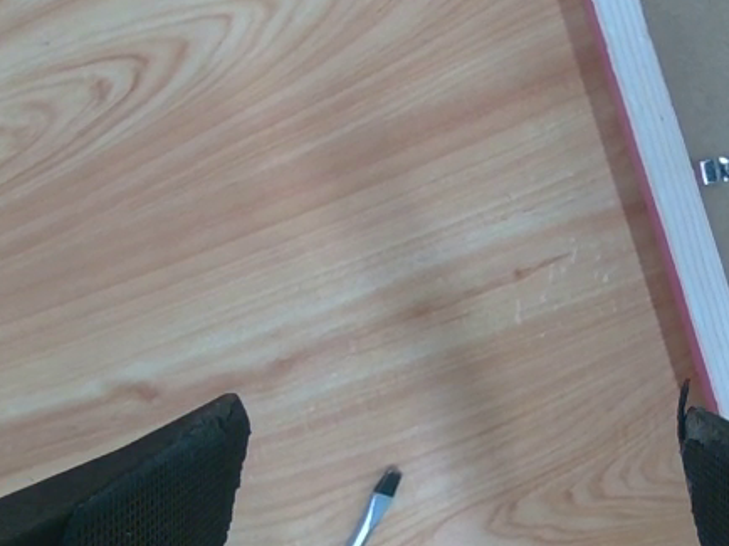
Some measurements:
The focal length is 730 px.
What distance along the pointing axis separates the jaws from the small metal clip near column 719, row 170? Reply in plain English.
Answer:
In the gripper's forward direction, the gap from the tips to the small metal clip near column 719, row 170 measures 117 millimetres.
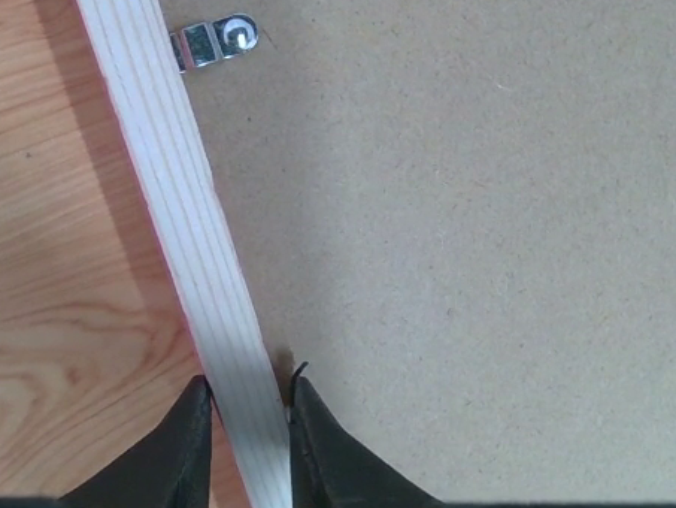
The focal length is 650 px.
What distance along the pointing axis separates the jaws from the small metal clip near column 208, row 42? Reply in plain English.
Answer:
In the gripper's forward direction, the gap from the tips to the small metal clip near column 208, row 42 measures 41 millimetres.
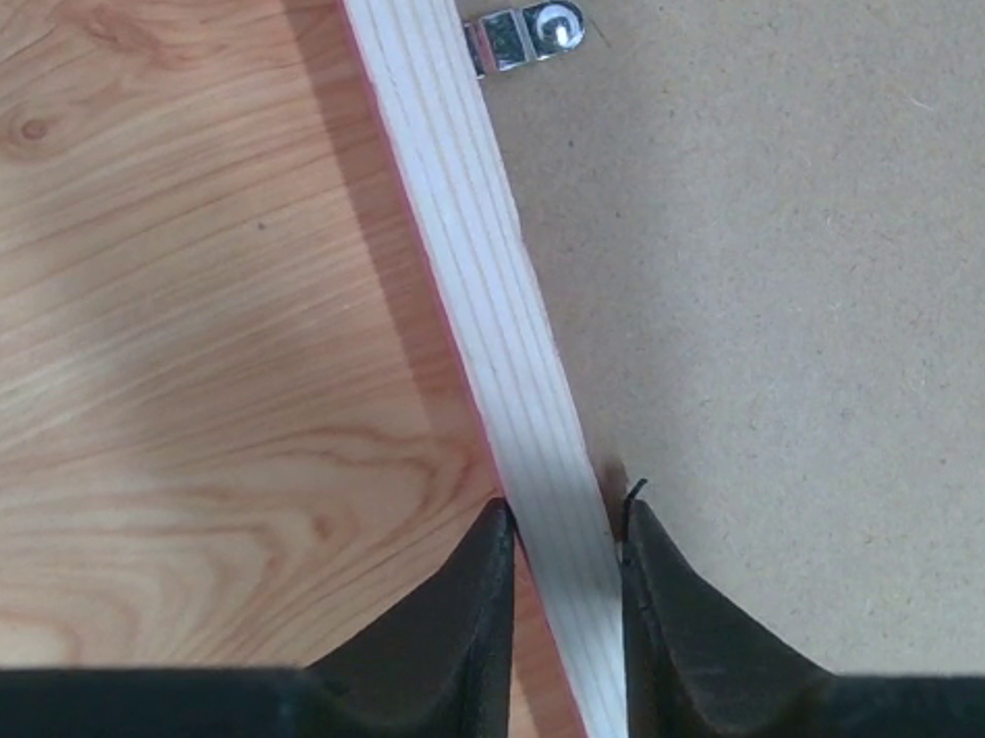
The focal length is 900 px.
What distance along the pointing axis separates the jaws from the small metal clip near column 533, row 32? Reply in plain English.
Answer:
In the gripper's forward direction, the gap from the tips to the small metal clip near column 533, row 32 measures 41 millimetres.
